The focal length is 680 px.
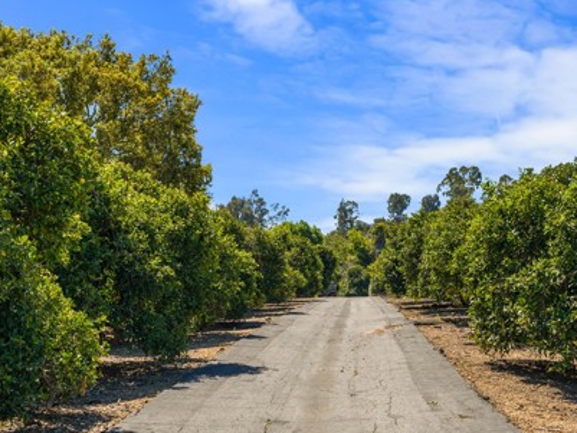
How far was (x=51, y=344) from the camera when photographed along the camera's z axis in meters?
10.6

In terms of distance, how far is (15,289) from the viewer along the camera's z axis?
383 inches

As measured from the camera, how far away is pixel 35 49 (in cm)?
3686

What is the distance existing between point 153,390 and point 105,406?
1.94m

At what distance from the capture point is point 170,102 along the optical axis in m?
42.7

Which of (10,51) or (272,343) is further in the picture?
(10,51)

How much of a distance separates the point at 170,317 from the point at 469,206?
28.9 meters

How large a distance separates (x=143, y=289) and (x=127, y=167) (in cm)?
677

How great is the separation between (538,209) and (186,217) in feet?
37.6

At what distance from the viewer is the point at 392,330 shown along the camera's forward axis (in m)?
33.8

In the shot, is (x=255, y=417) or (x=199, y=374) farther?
(x=199, y=374)

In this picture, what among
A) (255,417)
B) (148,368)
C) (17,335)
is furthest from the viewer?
(148,368)

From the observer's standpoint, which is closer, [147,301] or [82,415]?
[82,415]

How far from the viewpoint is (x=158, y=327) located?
62.5ft

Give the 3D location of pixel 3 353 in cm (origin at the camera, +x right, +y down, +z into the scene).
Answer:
(-386, 186, 938)

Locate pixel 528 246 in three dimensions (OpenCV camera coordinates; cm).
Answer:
(690, 87, 1917)

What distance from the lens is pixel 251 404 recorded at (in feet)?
47.4

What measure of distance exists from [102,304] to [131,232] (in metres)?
2.79

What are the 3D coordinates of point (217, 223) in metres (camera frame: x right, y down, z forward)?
(-2.64, 0.28, 25.70)

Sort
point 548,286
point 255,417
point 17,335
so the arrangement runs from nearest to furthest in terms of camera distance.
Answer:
point 17,335, point 255,417, point 548,286

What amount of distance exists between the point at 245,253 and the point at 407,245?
1558cm

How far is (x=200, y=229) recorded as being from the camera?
77.4 feet

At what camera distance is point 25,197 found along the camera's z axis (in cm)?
1128
